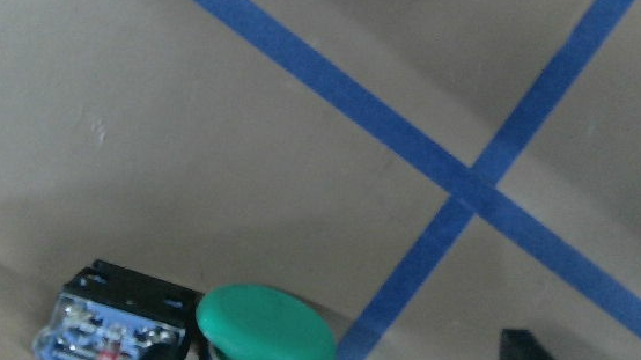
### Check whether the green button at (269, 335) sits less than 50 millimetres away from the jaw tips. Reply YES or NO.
YES

